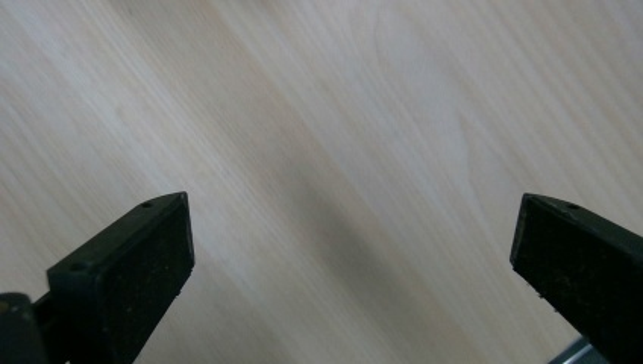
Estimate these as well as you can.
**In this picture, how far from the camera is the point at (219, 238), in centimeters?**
17.5 centimeters.

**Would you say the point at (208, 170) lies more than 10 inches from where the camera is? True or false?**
False.

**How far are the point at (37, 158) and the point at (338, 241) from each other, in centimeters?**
16.0 centimeters.

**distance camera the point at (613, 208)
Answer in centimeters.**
19.0 centimeters.

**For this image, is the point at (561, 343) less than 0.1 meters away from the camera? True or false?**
False.

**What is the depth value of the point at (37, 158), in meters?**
0.165 meters.

